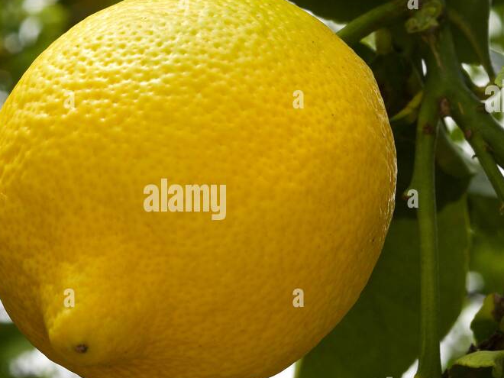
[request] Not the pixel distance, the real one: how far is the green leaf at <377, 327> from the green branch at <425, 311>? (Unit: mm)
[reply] approximately 61 millimetres
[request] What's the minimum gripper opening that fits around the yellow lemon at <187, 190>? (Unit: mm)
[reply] approximately 70 millimetres
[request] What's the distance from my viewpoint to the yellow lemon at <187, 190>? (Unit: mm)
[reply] approximately 246 millimetres
